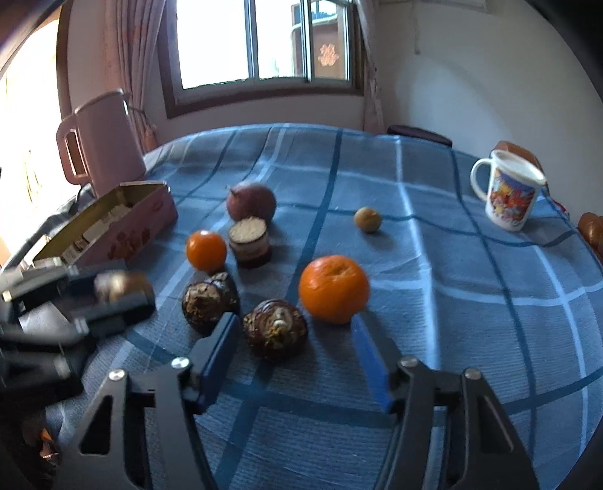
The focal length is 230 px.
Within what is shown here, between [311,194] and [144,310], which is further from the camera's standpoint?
[311,194]

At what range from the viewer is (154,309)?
0.360 feet

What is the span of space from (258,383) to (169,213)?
0.232m

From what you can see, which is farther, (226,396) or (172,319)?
(172,319)

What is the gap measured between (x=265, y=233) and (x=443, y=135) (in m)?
2.493

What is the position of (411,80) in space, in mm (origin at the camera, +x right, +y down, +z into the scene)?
(1193, -1806, 1600)

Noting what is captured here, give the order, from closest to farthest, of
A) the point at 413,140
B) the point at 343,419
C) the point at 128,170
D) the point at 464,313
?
the point at 343,419, the point at 464,313, the point at 413,140, the point at 128,170

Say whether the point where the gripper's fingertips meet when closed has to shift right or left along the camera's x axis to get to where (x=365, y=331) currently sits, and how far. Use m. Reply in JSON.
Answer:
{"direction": "right", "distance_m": 0.030}

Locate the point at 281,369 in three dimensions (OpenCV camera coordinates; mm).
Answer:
(-8, 67, 128)

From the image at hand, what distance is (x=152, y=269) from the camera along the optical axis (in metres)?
0.198

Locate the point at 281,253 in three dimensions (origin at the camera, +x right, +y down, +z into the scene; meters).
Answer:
(-0.011, -0.004, 0.207)

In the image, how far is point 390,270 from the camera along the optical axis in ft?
0.600

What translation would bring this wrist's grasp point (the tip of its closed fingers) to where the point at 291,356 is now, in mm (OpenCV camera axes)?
(-3, 22, 1)

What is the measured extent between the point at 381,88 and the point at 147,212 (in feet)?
8.805

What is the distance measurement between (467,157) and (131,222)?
0.513 meters

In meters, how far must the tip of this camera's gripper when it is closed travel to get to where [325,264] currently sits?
0.041

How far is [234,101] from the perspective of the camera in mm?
1104

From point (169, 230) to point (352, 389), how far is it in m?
0.253

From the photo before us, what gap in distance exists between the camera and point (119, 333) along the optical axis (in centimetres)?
9.0

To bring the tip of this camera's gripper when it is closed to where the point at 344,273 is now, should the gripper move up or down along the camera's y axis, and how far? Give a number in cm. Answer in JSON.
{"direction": "up", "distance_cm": 2.7}

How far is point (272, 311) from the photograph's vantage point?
0.446 ft

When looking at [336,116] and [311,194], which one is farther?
[336,116]

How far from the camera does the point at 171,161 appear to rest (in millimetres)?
418

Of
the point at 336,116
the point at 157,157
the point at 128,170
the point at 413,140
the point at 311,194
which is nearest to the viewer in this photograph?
the point at 311,194

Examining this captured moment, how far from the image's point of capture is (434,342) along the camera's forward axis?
123 millimetres

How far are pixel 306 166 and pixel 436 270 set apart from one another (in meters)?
0.253

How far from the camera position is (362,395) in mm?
111
